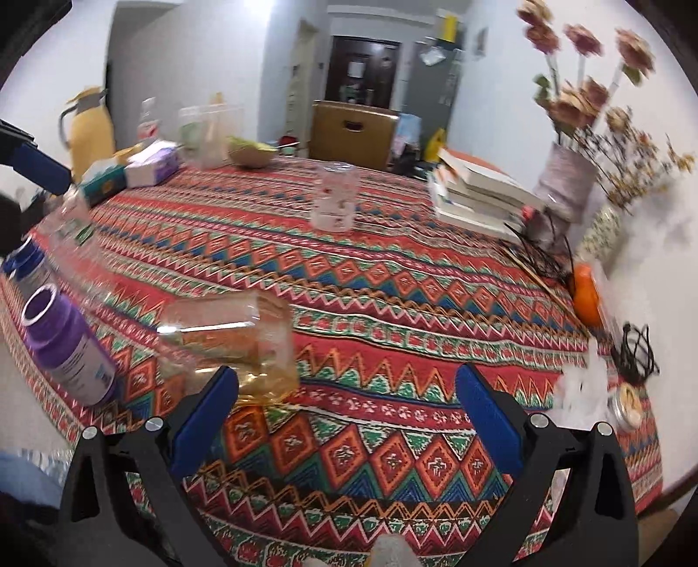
Operator: Work out which of the spot at (470, 213) and the spot at (256, 496) is closer to the camera.
Robot: the spot at (256, 496)
Operator: Tell which is farther away: the spot at (175, 151) or the spot at (140, 413).
Robot: the spot at (175, 151)
Operator: The spot at (130, 197) is how far from the camera?
Robot: approximately 43.2 centimeters
Operator: Straight-line distance, the spot at (175, 151) to the spot at (140, 413)?
Robot: approximately 65.9 centimeters
Operator: So how far away from us is the spot at (224, 168) in this picture?
Robot: approximately 58.2 centimeters
Operator: Measure how far the spot at (256, 496) and the spot at (495, 138) are from each other.
Robot: approximately 170.1 centimeters
